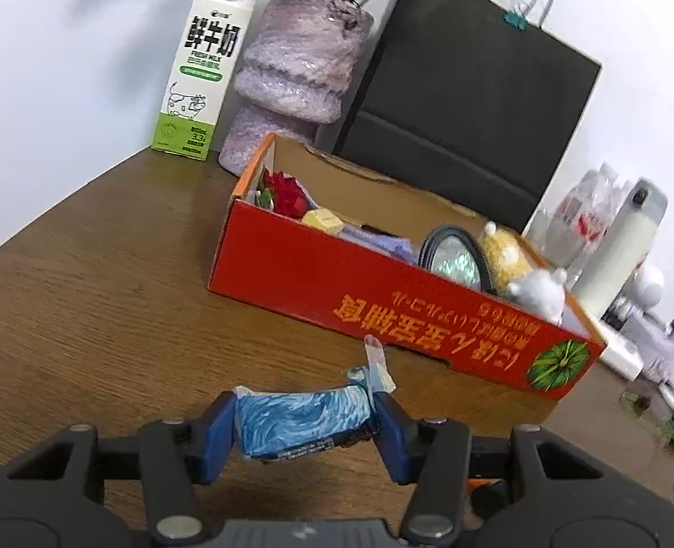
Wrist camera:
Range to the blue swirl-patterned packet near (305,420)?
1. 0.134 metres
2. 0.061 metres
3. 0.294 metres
1. 0.134 metres
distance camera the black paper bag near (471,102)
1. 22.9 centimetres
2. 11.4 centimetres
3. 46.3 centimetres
3. 46.3 centimetres
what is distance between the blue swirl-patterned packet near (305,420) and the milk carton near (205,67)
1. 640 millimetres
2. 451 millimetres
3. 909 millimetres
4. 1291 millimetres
2. 451 millimetres
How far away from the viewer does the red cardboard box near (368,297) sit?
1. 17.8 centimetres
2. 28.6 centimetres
2. 28.6 centimetres
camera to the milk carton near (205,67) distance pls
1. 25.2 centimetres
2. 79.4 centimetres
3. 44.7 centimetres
3. 44.7 centimetres
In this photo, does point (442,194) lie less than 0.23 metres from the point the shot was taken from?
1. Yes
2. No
2. No
